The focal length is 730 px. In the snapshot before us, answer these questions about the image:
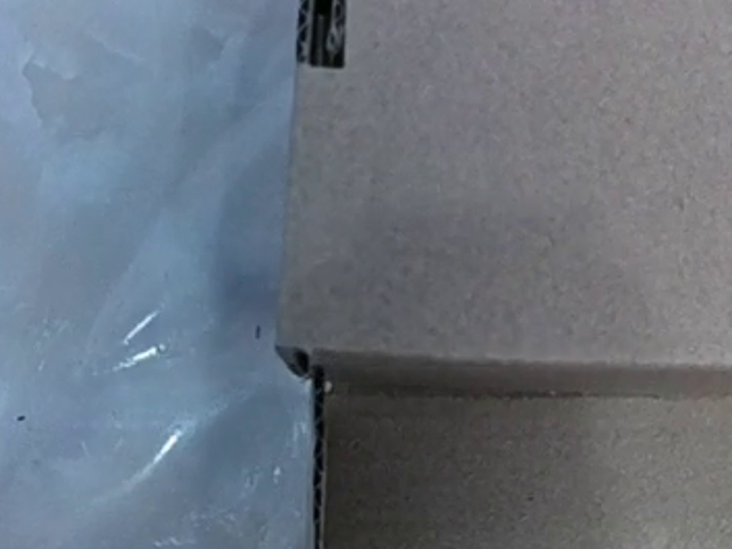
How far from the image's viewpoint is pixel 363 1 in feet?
0.260

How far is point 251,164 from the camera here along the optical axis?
0.129 m

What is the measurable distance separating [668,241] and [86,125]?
0.103 metres

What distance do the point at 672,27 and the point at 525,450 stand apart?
71 millimetres

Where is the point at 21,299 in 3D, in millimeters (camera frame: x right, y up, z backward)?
(-61, -5, -120)

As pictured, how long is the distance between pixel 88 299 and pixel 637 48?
96mm

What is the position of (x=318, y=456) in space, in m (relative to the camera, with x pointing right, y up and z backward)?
(-0.007, -0.029, -0.116)

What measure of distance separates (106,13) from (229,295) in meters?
0.063

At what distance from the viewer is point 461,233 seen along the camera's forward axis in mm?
76

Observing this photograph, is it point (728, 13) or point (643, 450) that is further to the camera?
point (643, 450)

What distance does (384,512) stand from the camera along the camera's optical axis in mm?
116

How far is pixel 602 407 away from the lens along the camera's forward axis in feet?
0.398

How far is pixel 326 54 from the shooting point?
8.0cm

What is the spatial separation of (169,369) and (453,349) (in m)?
0.064

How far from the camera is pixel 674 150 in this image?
0.080m

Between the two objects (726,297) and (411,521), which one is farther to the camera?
(411,521)

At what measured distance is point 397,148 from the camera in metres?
0.077

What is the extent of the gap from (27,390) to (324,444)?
52 mm

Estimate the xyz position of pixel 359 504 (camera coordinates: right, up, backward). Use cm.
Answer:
(-0.1, -3.8, -11.6)

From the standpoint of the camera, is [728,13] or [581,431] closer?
[728,13]

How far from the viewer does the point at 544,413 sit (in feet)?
0.396
